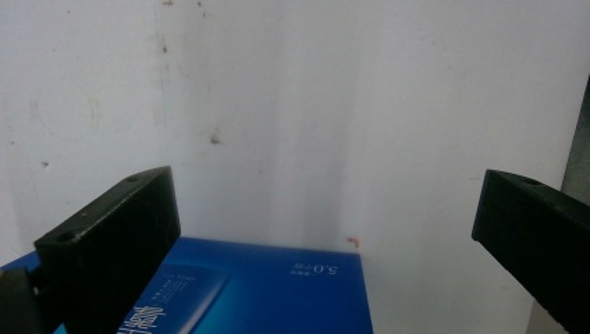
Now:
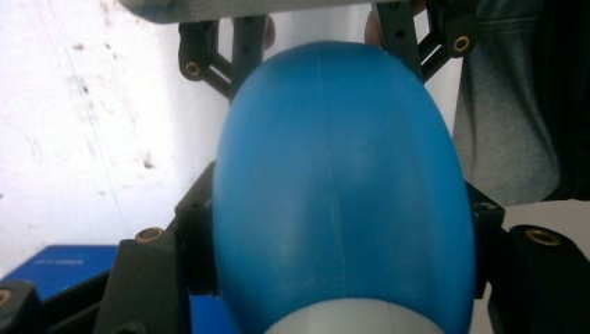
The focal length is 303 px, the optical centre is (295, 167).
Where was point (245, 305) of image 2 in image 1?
moved
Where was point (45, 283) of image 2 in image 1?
hidden
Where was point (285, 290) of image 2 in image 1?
out of view
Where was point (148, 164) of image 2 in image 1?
[214, 140]
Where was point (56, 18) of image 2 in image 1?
out of view
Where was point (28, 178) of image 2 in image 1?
[79, 146]
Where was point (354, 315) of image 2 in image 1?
out of view
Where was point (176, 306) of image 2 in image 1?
on the gripper
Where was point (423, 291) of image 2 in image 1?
out of view
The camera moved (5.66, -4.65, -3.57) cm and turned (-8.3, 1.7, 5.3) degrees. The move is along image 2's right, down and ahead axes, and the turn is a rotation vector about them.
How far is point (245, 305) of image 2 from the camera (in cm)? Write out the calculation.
Match in image 1: it moved, so can't triangulate
Estimated depth ~ 6.5 cm
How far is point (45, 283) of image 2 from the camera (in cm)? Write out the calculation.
Match in image 1: hidden, so can't triangulate
Estimated depth ~ 25.3 cm
